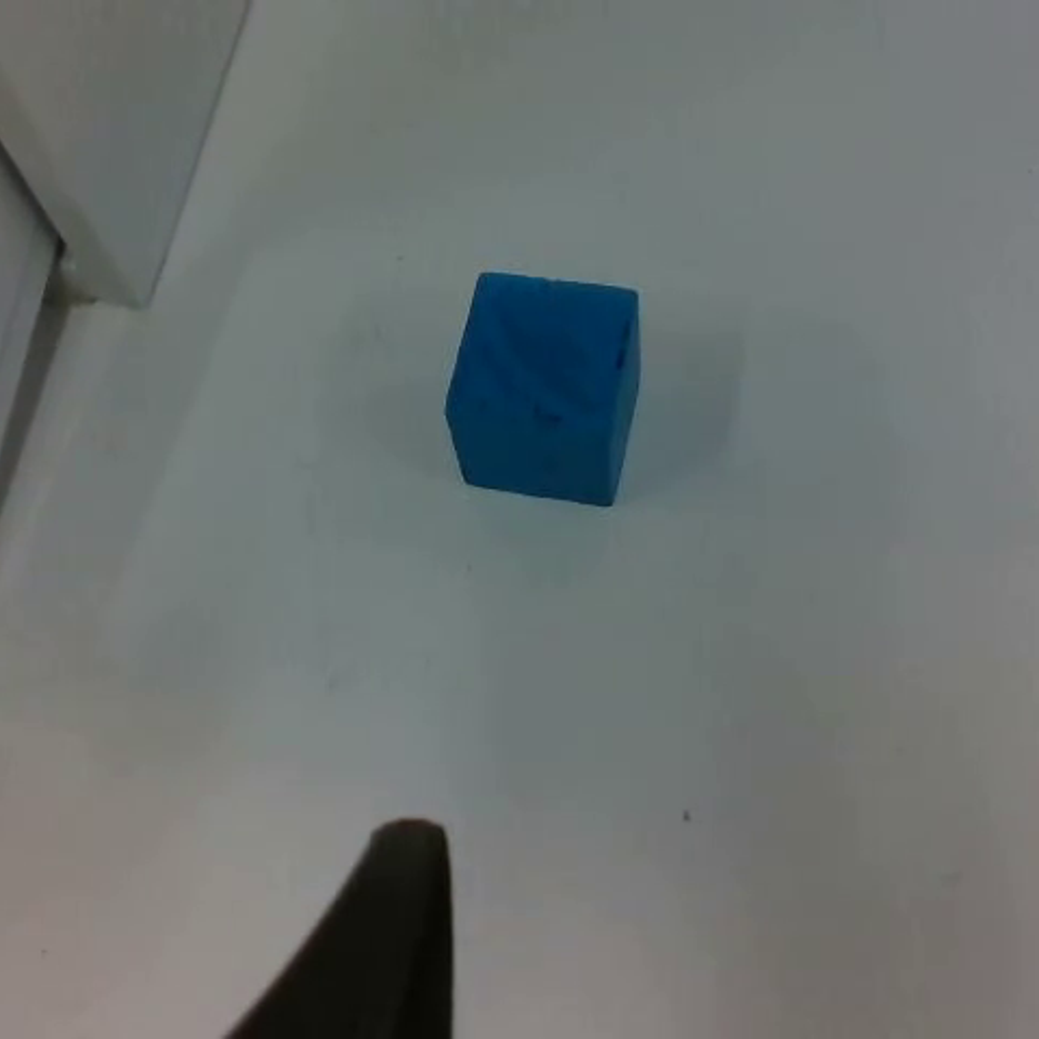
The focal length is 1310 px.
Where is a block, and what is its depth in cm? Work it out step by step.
Location: (546, 388)
Edges: (527, 494), (559, 279)
Apparent size = sqrt((559 - 527)**2 + (494 - 279)**2) = 217 px
Physical size ~ 6.8 cm
Depth = focal length * physical size / apparent size = 1310 * 6.8 / 217 = 41.1 cm
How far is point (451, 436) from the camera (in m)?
0.399
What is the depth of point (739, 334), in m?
0.442
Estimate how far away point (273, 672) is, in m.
0.407
